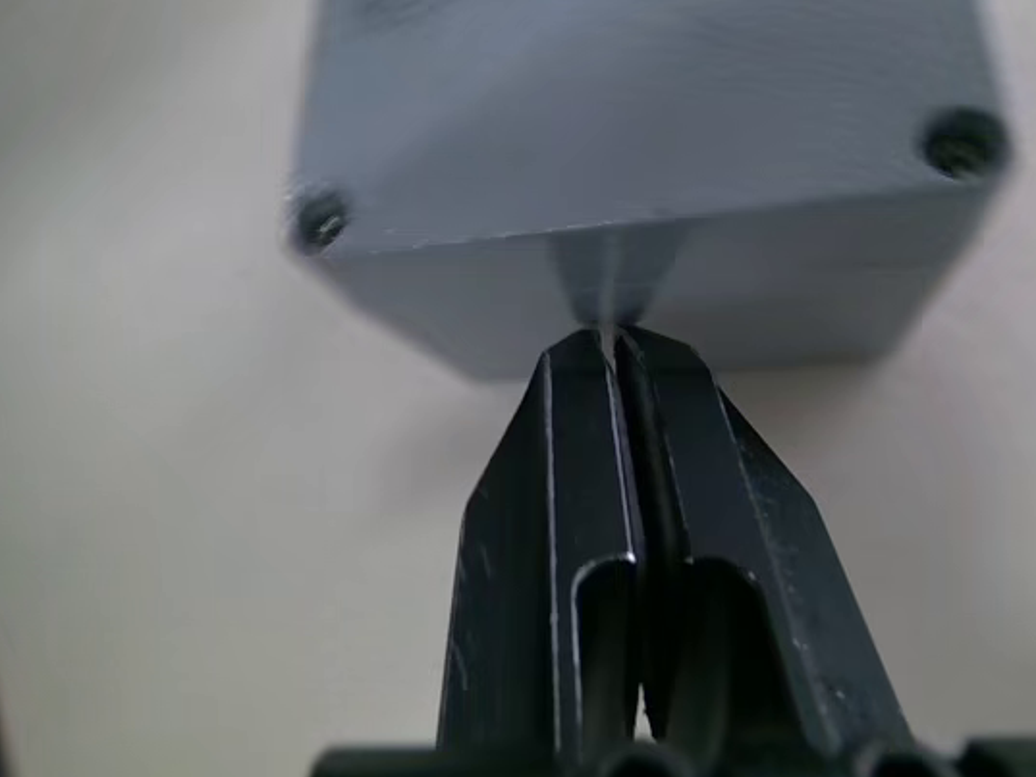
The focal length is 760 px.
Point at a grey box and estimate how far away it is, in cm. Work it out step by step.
Location: (670, 93)
Endpoints: (305, 116), (1000, 116)
Size in the image = 1000 − 305 = 695 px
Actual size ≈ 7.5 cm
Depth = focal length × actual size / size in the image = 760 × 7.5 / 695 = 8.2 cm
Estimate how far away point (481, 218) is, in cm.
8.0
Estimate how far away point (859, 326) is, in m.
0.10
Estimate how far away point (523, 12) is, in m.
0.09
